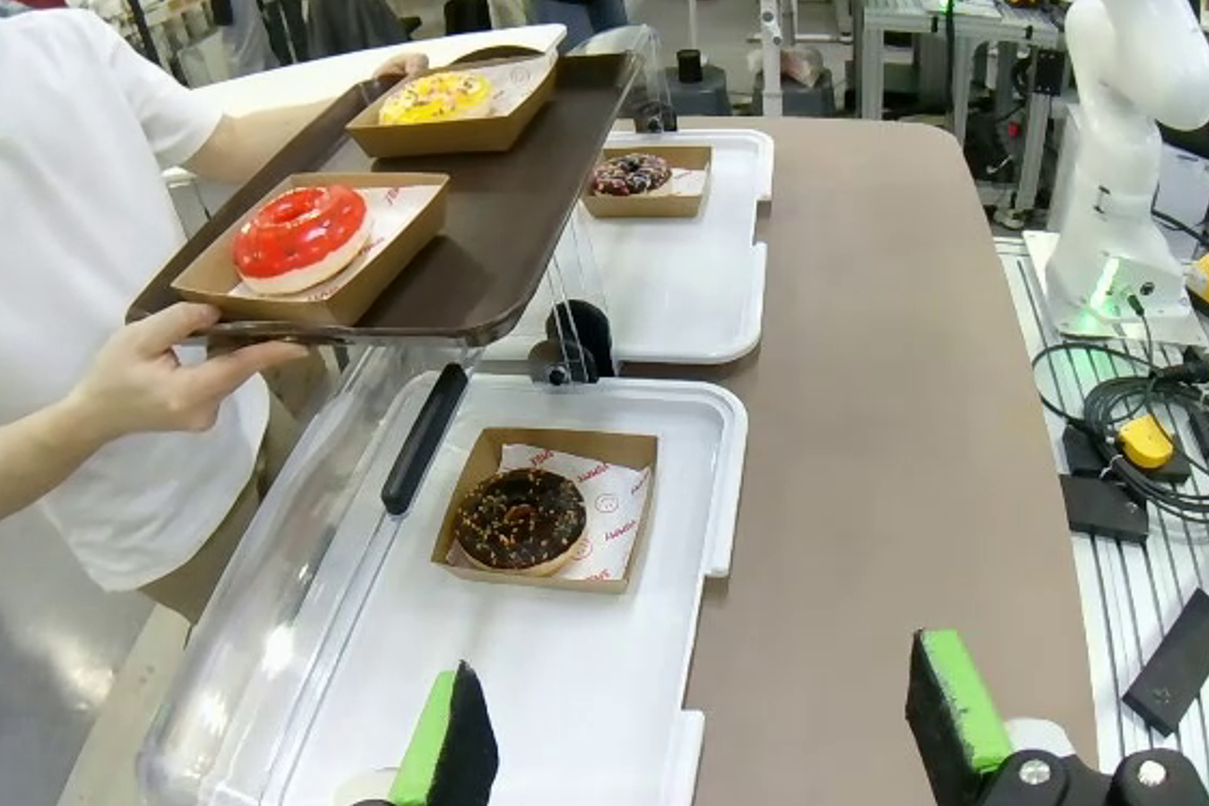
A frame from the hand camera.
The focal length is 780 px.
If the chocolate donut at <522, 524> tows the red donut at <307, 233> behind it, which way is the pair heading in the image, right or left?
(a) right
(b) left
a
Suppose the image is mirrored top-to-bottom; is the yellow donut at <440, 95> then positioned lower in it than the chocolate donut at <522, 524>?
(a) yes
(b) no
a
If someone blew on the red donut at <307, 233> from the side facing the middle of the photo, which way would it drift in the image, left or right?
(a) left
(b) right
a
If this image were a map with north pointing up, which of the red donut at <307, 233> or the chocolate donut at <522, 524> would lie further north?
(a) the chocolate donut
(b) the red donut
b
